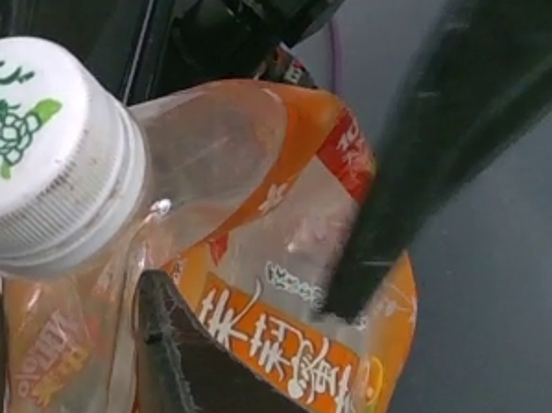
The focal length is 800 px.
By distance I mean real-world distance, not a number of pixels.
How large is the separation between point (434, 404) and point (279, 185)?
0.396m

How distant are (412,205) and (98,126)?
65 mm

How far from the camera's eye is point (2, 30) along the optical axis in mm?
157

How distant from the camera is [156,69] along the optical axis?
0.530 m

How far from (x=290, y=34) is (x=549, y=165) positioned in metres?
0.370

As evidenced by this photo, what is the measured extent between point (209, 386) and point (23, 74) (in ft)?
0.154

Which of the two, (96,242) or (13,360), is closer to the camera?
(96,242)

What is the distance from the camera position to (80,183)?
0.099 m

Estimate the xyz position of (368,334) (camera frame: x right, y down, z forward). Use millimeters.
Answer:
(24, 35, 229)

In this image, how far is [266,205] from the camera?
18.9cm

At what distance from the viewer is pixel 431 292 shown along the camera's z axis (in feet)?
1.965

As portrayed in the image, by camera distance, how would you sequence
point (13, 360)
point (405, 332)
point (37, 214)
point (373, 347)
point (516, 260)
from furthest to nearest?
point (516, 260) → point (405, 332) → point (373, 347) → point (13, 360) → point (37, 214)

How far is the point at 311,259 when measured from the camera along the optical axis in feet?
0.671

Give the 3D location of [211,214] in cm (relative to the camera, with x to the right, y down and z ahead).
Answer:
(-1.4, 0.2, 17.4)

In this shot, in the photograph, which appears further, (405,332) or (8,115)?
(405,332)

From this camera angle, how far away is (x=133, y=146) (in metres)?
0.109

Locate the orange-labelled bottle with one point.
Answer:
(248,229)

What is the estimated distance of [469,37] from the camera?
0.441ft
